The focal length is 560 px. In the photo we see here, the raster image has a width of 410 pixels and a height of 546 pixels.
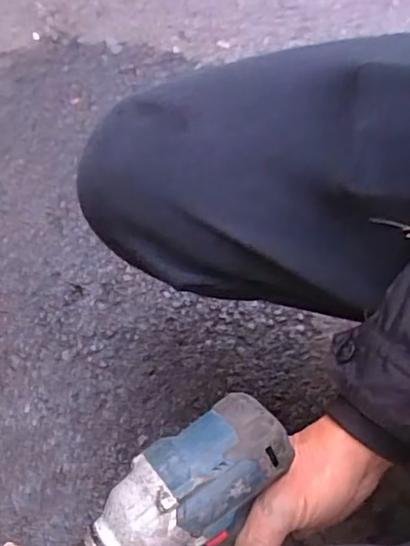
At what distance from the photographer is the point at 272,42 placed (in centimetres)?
87.5

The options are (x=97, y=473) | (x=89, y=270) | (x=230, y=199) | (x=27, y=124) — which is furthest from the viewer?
(x=27, y=124)

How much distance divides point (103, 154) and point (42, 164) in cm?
38.0

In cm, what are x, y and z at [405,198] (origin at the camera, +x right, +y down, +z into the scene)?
(12.1, -3.8, 38.1)

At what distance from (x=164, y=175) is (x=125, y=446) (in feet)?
1.084

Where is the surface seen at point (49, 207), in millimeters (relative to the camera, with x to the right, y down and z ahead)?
(-198, -75, 729)

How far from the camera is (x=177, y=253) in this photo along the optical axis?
406mm

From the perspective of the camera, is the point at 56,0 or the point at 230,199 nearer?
the point at 230,199

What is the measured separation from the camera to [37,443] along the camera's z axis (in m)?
0.586

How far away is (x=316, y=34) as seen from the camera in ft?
2.912

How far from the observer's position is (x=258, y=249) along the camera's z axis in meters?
0.392

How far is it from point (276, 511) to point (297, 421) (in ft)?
1.026

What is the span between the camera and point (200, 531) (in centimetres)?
30.7

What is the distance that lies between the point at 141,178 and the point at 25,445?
0.351m

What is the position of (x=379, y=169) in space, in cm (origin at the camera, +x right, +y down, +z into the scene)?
(10.2, -5.5, 37.5)

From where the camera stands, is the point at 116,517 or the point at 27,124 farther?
the point at 27,124

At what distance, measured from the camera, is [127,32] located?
0.862 metres

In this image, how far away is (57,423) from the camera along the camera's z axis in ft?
1.966

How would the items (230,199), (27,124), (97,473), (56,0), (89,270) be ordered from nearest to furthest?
(230,199) < (97,473) < (89,270) < (27,124) < (56,0)

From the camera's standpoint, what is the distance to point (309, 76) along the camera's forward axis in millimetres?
397

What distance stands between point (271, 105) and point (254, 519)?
0.261 meters

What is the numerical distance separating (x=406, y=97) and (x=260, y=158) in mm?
86

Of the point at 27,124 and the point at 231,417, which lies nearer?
the point at 231,417
